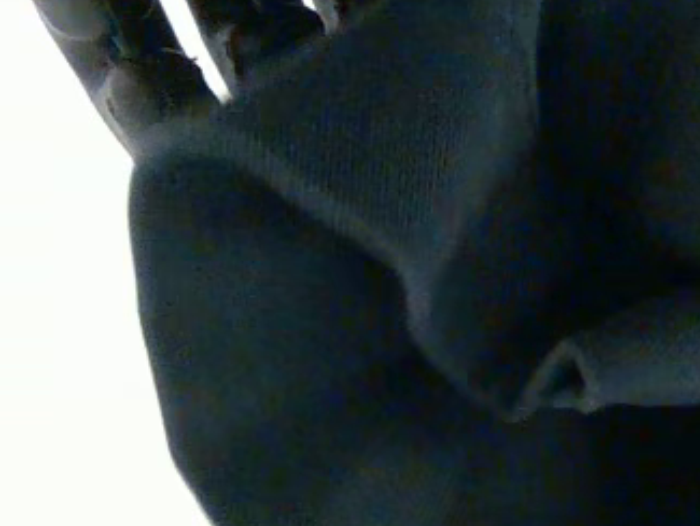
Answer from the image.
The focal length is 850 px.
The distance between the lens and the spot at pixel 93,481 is 675 millimetres.
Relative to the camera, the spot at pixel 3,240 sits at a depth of 716 millimetres.
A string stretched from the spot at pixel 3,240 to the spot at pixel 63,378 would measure 122 millimetres.
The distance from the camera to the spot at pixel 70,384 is 689 millimetres.
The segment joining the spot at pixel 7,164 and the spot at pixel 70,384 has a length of 186 millimetres.
